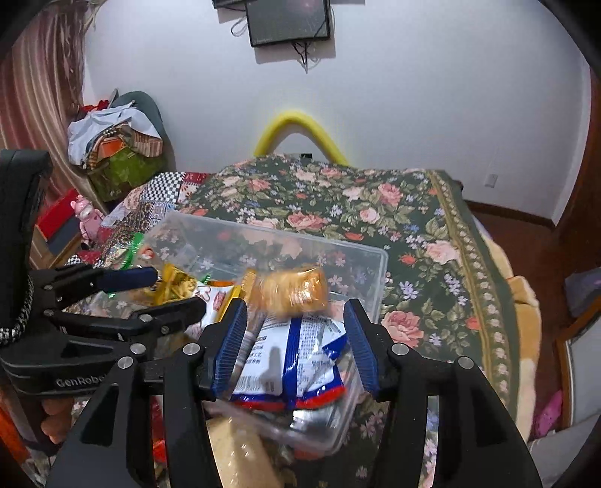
**Question:** From the camera's point of view, how much farther is point (323,132) than point (444,197) in inches?
**Answer:** 31.3 inches

**Question:** In this image, is point (277,105) over 20 inches away from the camera? (Y/N)
**Answer:** Y

**Question:** which of point (358,81) and point (333,205) does the camera see from farther away
**Answer:** point (358,81)

**Question:** In three-dimensional space, how far apart are point (325,335) and point (358,81) in inches?
**Answer:** 47.4 inches

